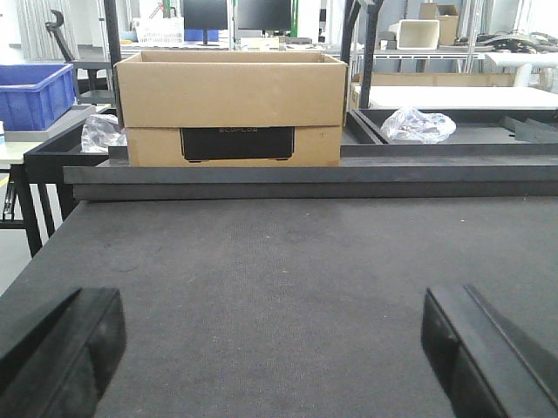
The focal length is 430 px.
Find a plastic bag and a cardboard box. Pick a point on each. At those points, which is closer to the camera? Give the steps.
Plastic bag: at (407, 124), depth ≈ 166.2 cm
Cardboard box: at (175, 91), depth ≈ 84.7 cm
Compare the depths: 84.7 < 166.2
Answer: cardboard box
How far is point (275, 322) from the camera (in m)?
0.58
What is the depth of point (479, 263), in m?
0.73
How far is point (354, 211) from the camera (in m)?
0.89
